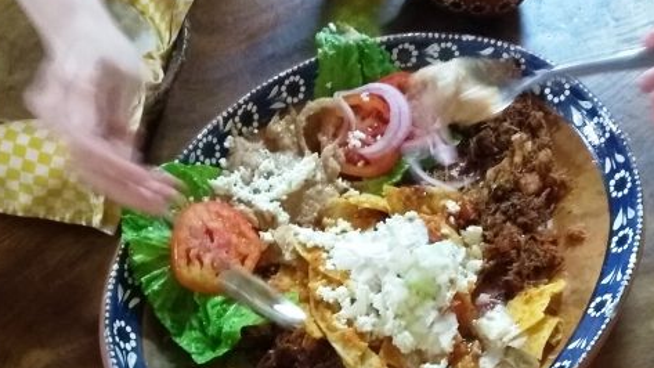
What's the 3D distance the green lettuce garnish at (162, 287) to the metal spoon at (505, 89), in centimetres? 24.9 cm
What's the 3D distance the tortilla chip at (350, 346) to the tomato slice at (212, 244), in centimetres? 11.6 cm
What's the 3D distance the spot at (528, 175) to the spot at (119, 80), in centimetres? 25.7 cm
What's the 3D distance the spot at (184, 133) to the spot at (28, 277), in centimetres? 14.3 cm
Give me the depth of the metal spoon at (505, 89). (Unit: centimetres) 98.3 cm
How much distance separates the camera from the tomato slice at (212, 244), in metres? 0.977 m
